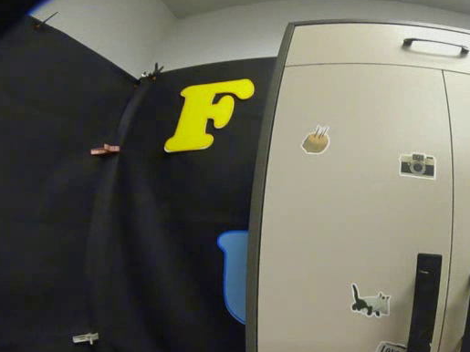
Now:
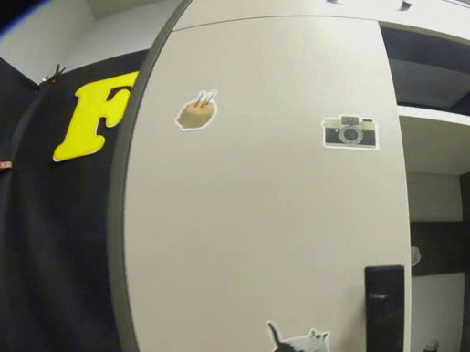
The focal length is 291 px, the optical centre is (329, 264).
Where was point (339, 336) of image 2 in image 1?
[396, 300]
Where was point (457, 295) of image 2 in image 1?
out of view
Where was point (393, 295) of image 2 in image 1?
[433, 273]
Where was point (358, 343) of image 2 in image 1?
[407, 306]
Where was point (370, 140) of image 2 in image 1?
[430, 172]
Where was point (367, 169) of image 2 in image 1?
[426, 192]
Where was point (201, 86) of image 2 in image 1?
[317, 121]
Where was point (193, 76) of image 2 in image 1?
[309, 110]
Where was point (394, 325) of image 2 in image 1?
[432, 293]
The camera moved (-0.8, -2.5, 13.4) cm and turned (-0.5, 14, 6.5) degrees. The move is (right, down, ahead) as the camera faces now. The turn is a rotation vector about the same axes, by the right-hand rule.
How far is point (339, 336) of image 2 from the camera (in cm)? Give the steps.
In image 1: (396, 300)
Lens distortion: too large to triangulate
Depth ≈ 24.2 cm
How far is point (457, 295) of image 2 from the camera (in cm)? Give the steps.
In image 1: out of view, so can't triangulate
Depth ≈ 59.5 cm
